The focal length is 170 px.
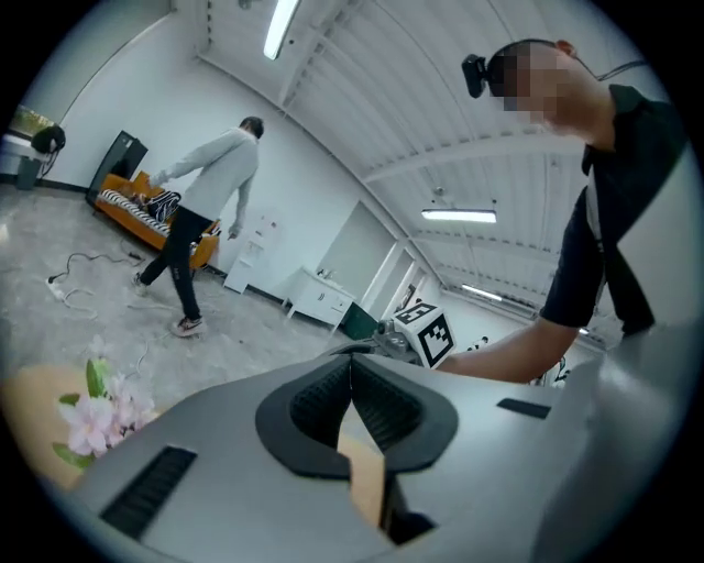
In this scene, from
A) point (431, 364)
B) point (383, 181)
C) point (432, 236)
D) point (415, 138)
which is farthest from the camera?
point (432, 236)

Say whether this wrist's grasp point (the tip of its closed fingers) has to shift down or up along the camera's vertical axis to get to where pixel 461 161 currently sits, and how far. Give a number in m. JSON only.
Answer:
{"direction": "up", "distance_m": 1.527}

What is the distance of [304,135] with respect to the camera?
2318 mm

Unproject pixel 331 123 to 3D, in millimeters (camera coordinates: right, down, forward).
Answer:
(-298, -2459, 2119)

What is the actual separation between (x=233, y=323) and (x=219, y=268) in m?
1.316

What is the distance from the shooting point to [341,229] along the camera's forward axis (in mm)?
3236

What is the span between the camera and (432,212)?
245.8cm

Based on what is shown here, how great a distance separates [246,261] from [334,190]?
1.998m

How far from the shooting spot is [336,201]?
300.9 cm

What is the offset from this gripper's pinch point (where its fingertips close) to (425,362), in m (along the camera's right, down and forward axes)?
(0.083, 0.053, 0.068)

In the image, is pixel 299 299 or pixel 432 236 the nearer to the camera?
pixel 299 299

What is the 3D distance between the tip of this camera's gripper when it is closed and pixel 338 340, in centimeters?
293.3

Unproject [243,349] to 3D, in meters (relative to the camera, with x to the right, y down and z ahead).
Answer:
(-0.912, 0.636, 1.210)

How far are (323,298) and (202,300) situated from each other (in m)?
1.770

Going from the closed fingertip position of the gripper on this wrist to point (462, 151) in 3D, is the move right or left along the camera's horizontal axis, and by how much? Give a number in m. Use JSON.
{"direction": "right", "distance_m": 1.255}

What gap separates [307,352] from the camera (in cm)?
184.1

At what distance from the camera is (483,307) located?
4.214m

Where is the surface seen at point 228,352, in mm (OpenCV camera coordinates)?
(-952, 605, 1056)

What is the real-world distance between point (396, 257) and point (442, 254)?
1375 mm

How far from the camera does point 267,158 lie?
84.91 inches

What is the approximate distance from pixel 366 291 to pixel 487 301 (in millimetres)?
3757

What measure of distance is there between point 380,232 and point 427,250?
168.2 cm

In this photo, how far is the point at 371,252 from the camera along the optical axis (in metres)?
3.856

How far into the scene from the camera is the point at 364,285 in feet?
13.161

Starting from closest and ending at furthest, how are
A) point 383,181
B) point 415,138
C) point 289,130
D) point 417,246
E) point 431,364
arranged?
point 431,364 → point 415,138 → point 289,130 → point 383,181 → point 417,246

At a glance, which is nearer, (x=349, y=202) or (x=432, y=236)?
(x=349, y=202)

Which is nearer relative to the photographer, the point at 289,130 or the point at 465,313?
the point at 289,130
